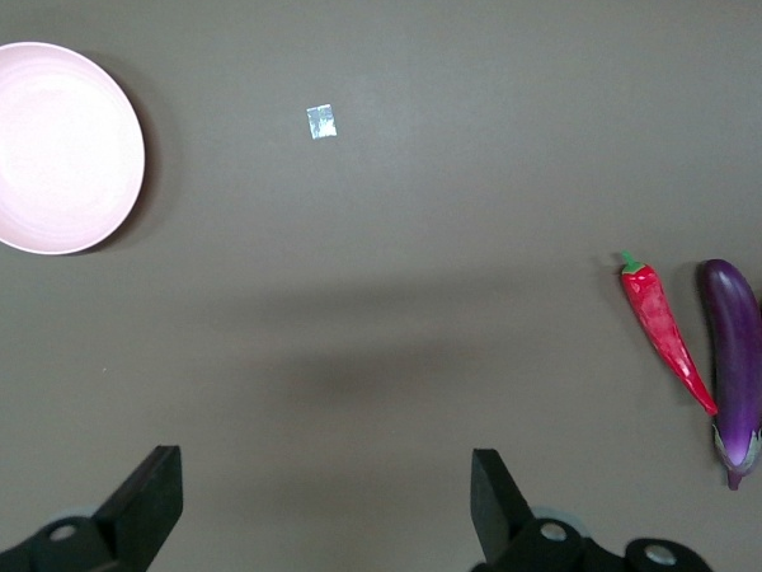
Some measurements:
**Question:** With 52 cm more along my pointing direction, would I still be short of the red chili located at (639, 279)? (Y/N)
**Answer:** N.

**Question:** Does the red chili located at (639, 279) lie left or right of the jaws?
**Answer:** Right.

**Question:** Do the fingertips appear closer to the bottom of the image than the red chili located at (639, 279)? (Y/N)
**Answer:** Y.

